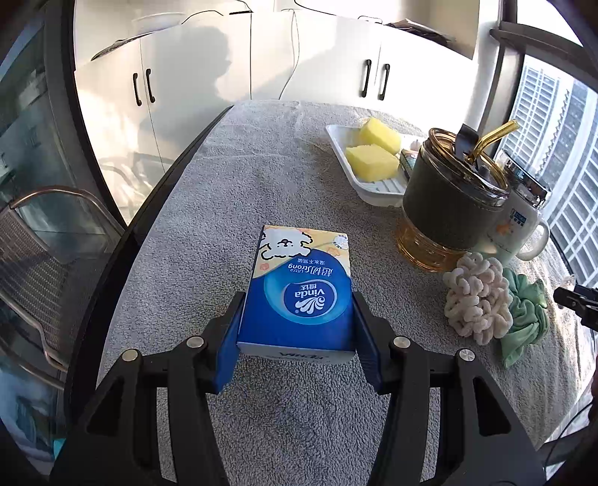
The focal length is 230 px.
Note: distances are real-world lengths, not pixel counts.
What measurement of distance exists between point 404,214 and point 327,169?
0.14 meters

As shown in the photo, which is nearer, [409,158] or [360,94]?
[409,158]

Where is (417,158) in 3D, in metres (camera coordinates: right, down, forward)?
(0.099, -0.066, 0.163)

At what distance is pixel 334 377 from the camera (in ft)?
0.43

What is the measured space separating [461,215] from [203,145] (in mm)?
367

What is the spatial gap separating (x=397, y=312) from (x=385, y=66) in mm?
703

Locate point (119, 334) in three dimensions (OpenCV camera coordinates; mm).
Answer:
(-142, 76, 132)

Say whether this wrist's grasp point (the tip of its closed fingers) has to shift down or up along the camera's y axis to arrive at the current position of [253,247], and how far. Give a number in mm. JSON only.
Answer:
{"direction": "up", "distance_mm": 28}

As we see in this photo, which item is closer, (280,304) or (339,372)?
(280,304)

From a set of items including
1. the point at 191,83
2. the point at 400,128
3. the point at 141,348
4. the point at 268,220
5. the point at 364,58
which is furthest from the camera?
the point at 191,83

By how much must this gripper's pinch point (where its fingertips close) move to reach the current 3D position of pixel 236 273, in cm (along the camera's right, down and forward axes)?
(-4.9, -0.7, 5.1)

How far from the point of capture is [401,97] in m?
0.59

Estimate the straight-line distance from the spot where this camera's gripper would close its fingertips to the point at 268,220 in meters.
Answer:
0.11

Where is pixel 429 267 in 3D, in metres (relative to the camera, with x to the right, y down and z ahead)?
(0.126, 0.027, 0.191)

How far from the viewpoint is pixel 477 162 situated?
0.14 meters

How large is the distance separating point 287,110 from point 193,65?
38.0 centimetres

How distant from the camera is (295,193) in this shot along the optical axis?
258 millimetres

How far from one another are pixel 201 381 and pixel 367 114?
62.2cm

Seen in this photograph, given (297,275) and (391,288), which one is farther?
(391,288)

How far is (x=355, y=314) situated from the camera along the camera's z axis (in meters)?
0.10

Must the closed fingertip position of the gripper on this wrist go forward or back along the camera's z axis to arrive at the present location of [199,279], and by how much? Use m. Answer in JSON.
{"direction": "forward", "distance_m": 0.046}

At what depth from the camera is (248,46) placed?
48.5cm

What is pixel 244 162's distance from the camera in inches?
11.83

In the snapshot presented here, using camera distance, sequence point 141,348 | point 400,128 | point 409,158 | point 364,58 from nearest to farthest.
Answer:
point 141,348 < point 409,158 < point 400,128 < point 364,58

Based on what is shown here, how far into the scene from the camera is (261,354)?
0.10 meters

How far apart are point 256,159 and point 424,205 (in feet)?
0.76

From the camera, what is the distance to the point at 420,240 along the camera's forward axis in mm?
179
